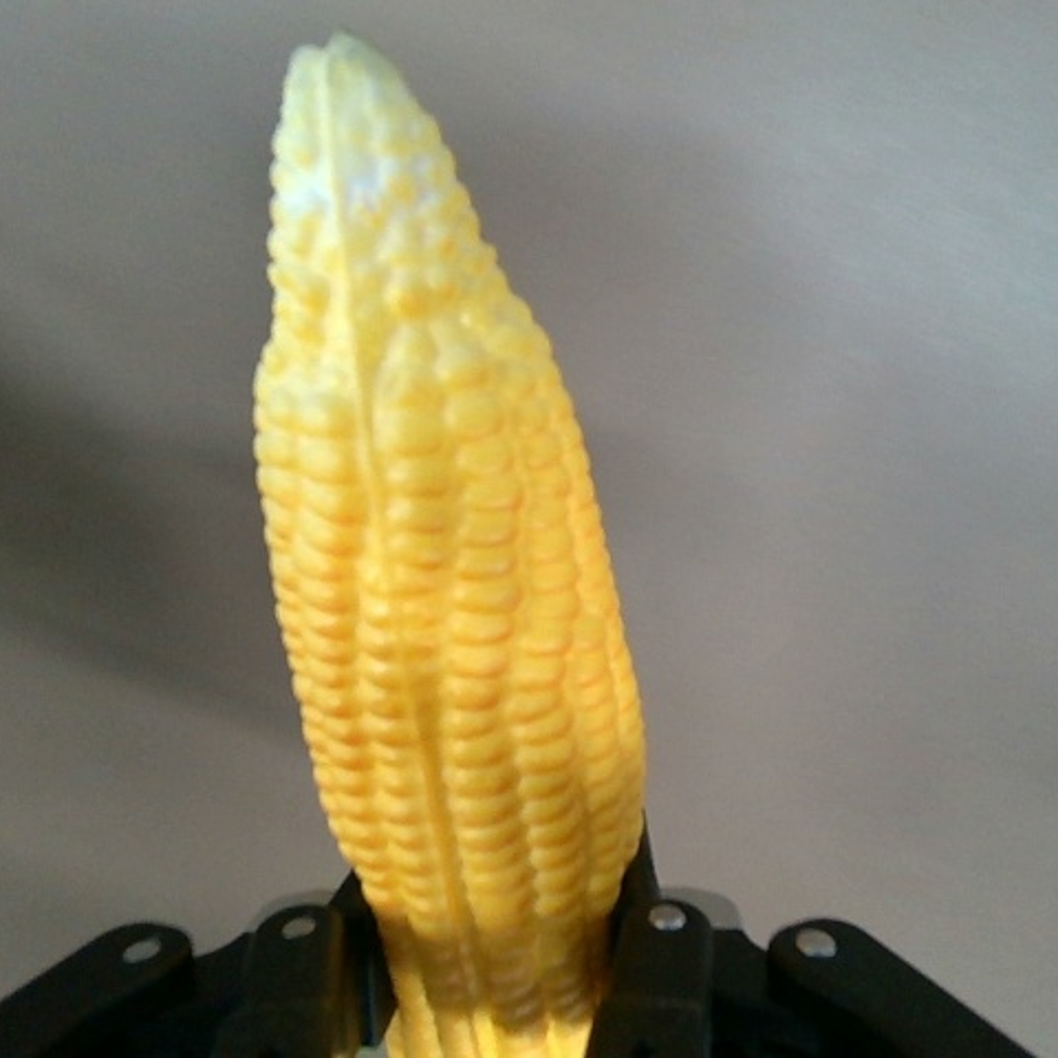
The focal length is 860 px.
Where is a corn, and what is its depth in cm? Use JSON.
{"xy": [446, 589], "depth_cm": 10.8}
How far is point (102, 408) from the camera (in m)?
0.309
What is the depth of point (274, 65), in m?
0.257
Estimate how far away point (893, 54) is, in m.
0.236
